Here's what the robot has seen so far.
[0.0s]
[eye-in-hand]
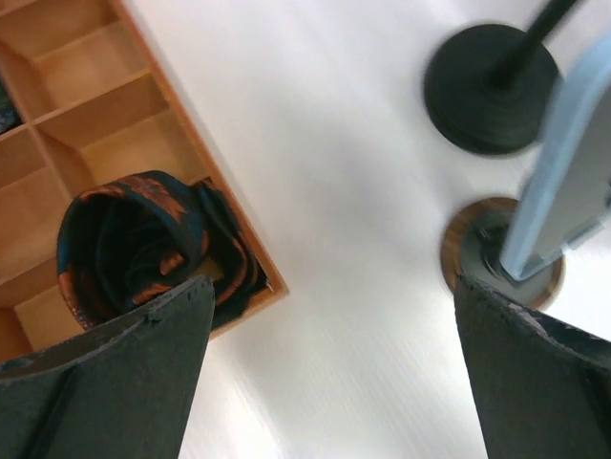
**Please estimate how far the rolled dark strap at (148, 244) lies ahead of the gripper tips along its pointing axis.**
About 0.048 m along the axis.

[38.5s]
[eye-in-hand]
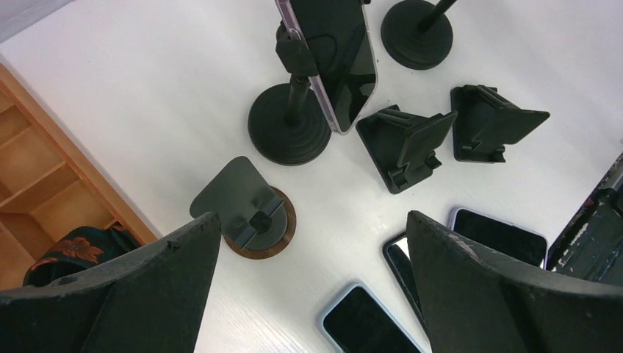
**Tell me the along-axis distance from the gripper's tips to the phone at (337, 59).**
Roughly 0.144 m.

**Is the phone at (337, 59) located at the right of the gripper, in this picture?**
Yes.

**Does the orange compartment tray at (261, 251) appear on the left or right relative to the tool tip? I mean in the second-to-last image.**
That's left.

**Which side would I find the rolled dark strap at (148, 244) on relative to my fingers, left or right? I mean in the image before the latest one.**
Left, no doubt.

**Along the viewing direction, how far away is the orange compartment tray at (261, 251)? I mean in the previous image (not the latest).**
I'd estimate 0.252 m.

